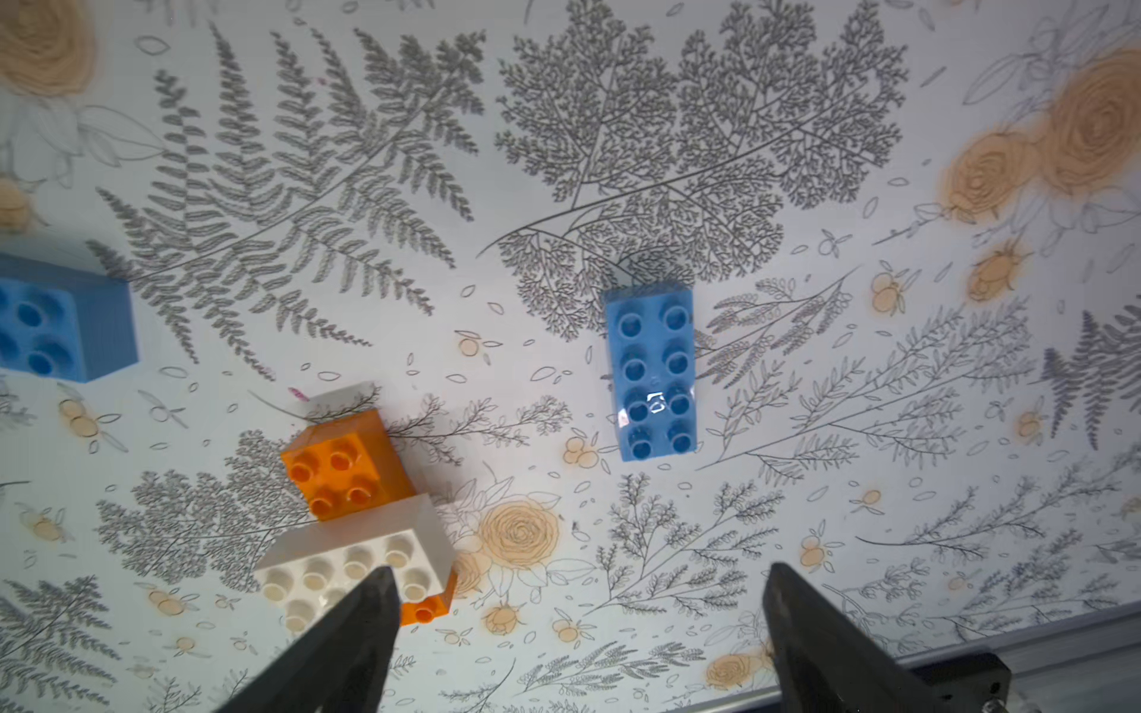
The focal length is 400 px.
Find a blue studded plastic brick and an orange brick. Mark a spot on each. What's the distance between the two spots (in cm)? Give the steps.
Blue studded plastic brick: pixel (648, 313), depth: about 14.2 cm
Orange brick: pixel (342, 464), depth: about 15.3 cm
Gap across the image: about 12.7 cm
Depth gap = 15.3 - 14.2 = 1.1 cm
Distance = sqrt(gap across the image^2 + depth gap^2) = sqrt(12.7^2 + 1.1^2) = 12.7 cm
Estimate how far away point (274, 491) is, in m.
0.180
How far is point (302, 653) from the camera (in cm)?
6.7
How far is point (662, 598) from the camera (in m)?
0.216
